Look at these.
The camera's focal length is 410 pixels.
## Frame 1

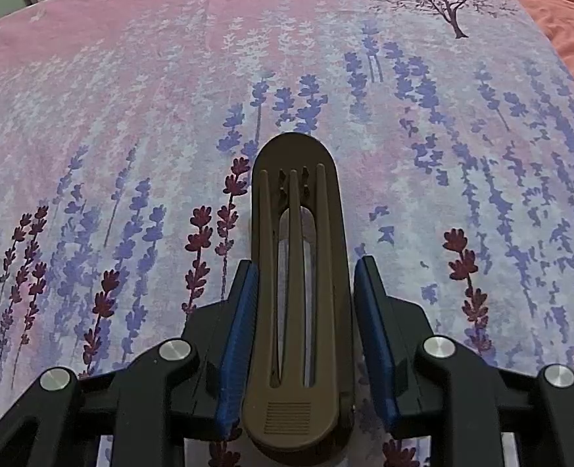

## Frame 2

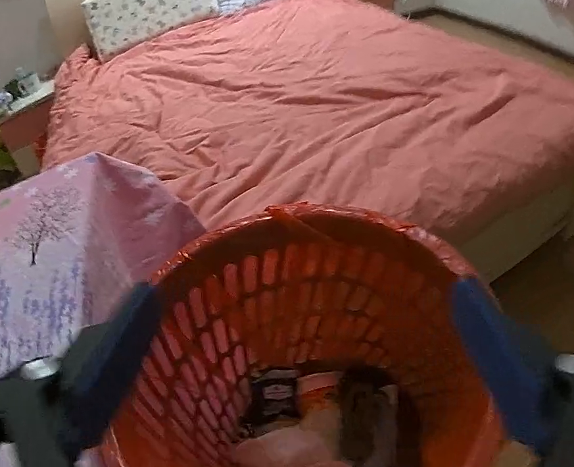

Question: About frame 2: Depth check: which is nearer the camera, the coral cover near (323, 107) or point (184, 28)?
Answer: The coral cover near (323, 107).

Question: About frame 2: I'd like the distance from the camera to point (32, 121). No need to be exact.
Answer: Maybe 176 cm.

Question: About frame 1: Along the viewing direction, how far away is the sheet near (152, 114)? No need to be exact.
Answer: 20 cm, roughly.

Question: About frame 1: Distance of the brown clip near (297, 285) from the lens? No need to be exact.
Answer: Estimated at 12 cm.

